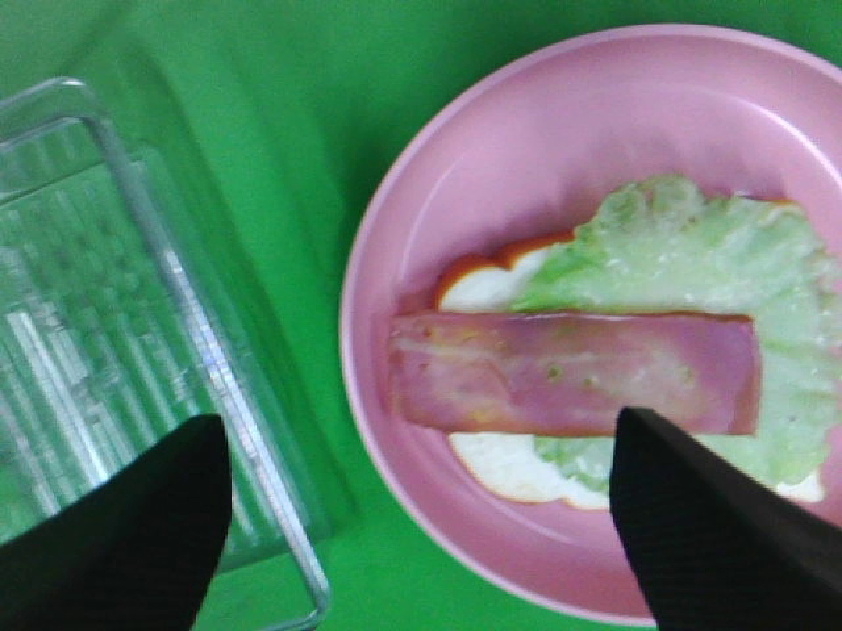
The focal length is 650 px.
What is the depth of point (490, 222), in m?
0.238
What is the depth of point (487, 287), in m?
0.228
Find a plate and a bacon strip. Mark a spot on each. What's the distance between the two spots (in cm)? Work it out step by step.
Plate: at (734, 111), depth ~ 22.0 cm
Bacon strip: at (528, 373), depth ~ 22.4 cm
Gap across the image ~ 11.2 cm
Depth gap = 22.4 - 22.0 = 0.4 cm
Total distance = sqrt(gap across the image**2 + depth gap**2) = sqrt(11.2**2 + 0.4**2) = 11.2 cm
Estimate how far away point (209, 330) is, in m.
0.259
